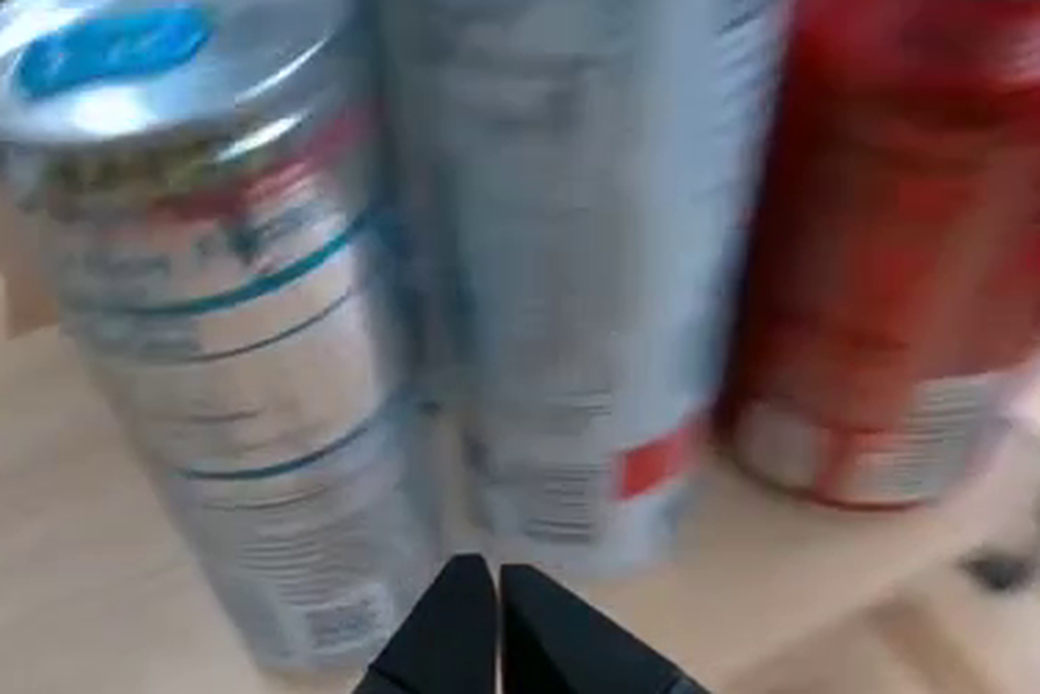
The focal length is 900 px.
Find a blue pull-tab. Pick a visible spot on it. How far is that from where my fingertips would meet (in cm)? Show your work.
Where the fingertips would meet: at (516, 593), depth ~ 10.9 cm
Blue pull-tab: at (125, 48), depth ~ 11.1 cm
Ahead = object depth - fingertip depth = 11.1 - 10.9 = 0.2 cm
Right of the fingertips ~ -4.8 cm
Down from the fingertips ~ -6.7 cm
Total distance = sqrt(ahead**2 + right**2 + down**2) = sqrt(0.2**2 + (-4.8)**2 + (-6.7)**2) = 8.2 cm
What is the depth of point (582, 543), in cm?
20.5
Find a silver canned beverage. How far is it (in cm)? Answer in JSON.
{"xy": [587, 51], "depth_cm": 11.8}
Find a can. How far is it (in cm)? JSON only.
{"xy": [994, 62], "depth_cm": 12.9}
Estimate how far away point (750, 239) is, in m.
0.18
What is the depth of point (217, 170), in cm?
10.3
